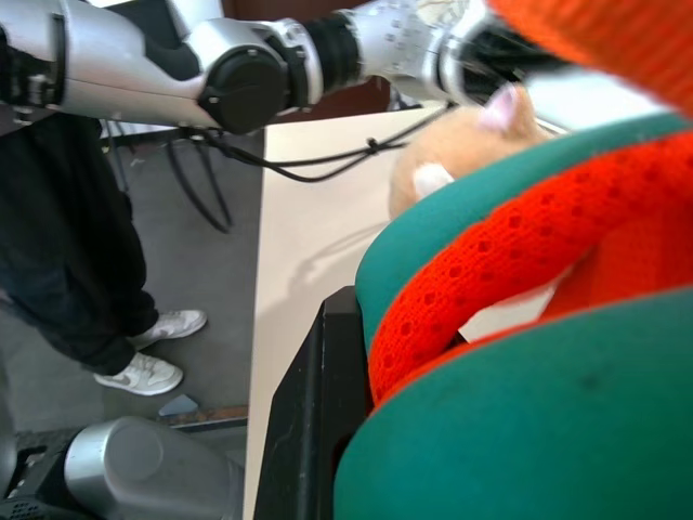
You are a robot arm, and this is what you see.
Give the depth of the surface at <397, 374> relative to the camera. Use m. 0.063 m
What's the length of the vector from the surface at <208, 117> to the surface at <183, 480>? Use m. 0.306 m
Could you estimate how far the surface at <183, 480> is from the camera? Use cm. 37.1 cm
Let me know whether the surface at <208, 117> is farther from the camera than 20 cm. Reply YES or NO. YES
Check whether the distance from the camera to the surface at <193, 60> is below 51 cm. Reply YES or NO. YES
